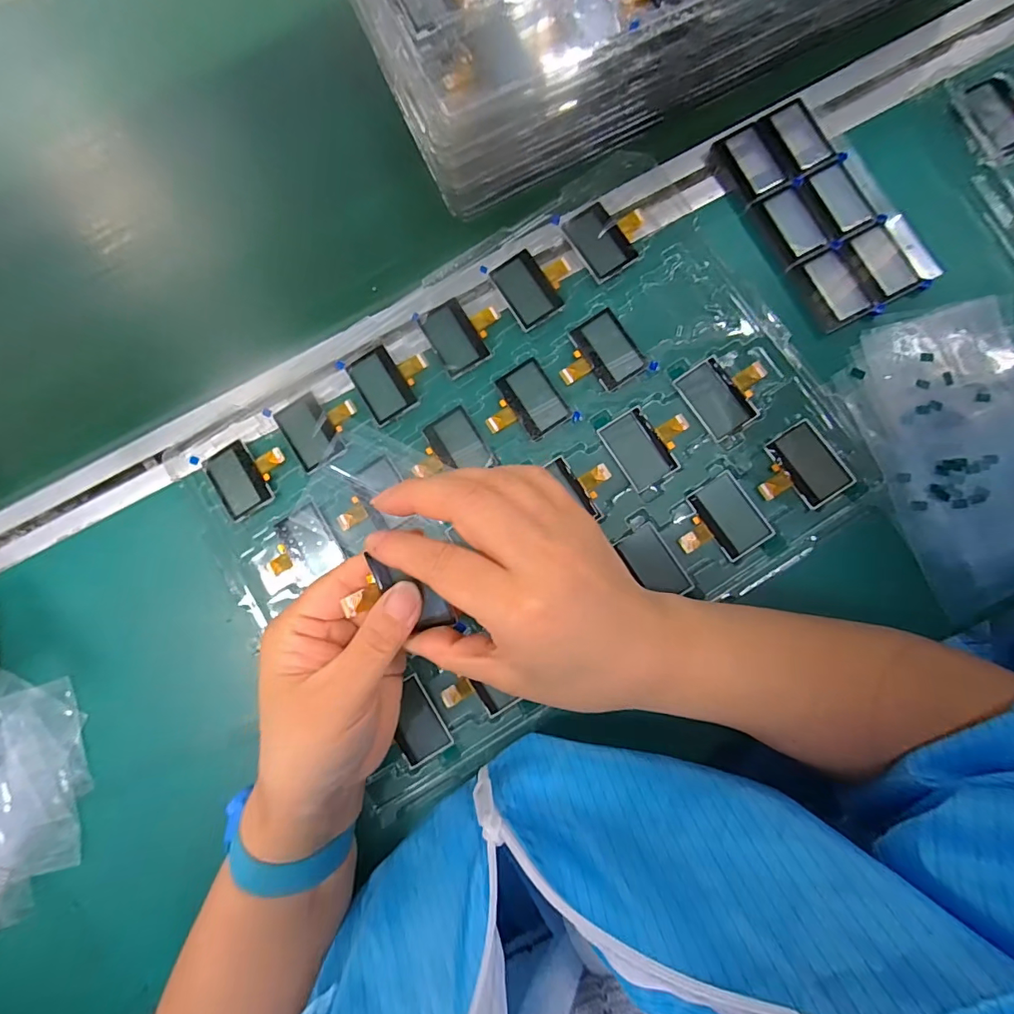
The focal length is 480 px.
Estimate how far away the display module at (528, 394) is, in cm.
29.9
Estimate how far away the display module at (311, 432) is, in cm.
30.6
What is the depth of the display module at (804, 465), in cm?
28.2
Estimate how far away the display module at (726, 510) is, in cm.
28.3
